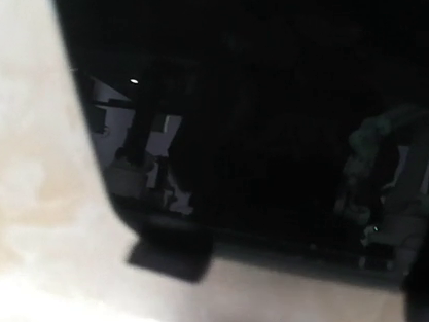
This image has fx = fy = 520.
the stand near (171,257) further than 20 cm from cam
Nope

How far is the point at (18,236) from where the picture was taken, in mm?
Approximately 132 mm

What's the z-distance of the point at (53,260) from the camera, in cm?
Approximately 12.9 cm

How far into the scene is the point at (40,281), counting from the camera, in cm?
Approximately 13.1 cm

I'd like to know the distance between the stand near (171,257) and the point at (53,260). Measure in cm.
Approximately 4.3 cm

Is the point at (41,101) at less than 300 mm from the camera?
Yep

